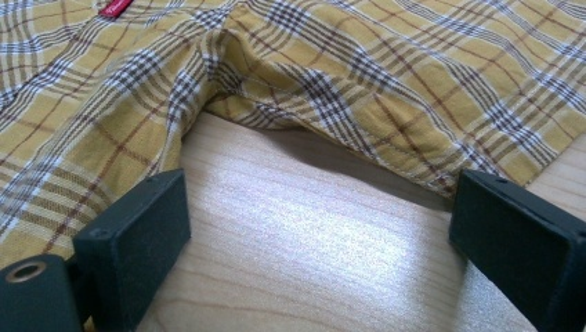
[INFO] closest to lens, pixel <465, 14> or pixel <221, 35>: pixel <221, 35>
[INFO] Euclidean pixel <101, 208>–pixel <518, 33>: 18 cm
[INFO] depth reading for pixel <546, 21>: 15 cm
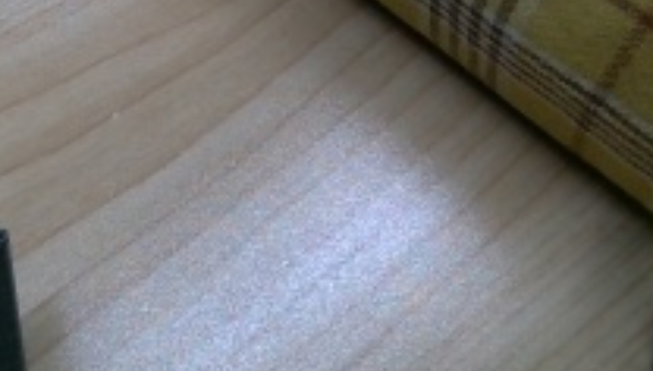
[INFO] closest to lens, pixel <224, 347> or pixel <375, 64>: pixel <224, 347>
[INFO] Euclidean pixel <224, 347>–pixel <189, 61>: 6 cm
[INFO] depth reading for pixel <189, 61>: 14 cm
